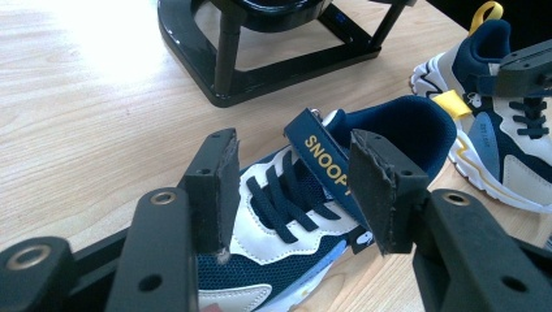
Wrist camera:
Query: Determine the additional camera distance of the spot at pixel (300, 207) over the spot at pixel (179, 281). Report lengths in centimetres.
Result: 11.3 cm
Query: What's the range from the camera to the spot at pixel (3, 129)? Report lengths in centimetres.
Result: 21.0 cm
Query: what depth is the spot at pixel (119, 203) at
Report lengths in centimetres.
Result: 20.1 cm
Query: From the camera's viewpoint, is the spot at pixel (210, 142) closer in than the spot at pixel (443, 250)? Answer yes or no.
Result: No
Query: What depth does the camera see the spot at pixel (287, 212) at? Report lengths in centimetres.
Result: 16.1 cm
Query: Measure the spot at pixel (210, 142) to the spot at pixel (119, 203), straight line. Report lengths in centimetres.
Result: 14.1 cm
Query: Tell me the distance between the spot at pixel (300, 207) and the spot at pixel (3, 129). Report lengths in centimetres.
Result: 22.8 cm
